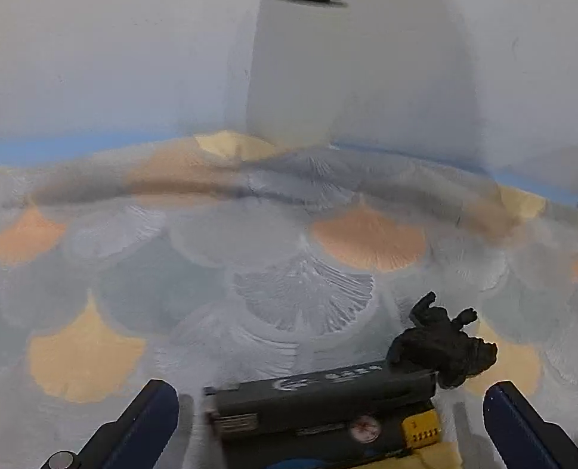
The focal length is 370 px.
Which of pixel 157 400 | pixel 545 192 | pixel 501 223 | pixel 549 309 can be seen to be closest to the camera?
pixel 157 400

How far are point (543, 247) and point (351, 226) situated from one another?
147 mm

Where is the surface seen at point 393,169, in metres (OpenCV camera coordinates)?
(0.063, -0.041, 0.218)

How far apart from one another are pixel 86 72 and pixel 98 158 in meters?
0.114

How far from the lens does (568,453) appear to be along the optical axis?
54mm

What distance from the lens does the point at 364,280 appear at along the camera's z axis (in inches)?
6.82

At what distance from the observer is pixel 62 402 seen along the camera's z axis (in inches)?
4.68

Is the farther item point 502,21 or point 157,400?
point 502,21

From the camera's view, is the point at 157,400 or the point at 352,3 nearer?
the point at 157,400

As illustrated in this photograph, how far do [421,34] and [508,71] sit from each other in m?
0.076

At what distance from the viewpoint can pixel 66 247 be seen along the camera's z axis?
0.599 feet

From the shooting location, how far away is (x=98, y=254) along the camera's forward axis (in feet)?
0.589

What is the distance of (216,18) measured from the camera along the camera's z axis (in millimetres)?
242

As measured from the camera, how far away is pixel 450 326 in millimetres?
143

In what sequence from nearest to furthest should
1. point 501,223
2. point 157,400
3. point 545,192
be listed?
1. point 157,400
2. point 501,223
3. point 545,192

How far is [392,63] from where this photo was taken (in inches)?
8.91

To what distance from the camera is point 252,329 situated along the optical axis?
0.154 metres

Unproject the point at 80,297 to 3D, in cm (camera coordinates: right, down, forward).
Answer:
(-10.4, 2.7, 16.0)

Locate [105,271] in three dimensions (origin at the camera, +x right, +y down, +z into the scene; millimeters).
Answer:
(-95, 16, 172)

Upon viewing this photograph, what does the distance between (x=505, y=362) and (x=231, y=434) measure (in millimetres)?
131

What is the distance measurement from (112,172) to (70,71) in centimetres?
14.1

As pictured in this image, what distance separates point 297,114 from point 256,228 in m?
0.140

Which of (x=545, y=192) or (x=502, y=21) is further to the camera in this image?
(x=545, y=192)
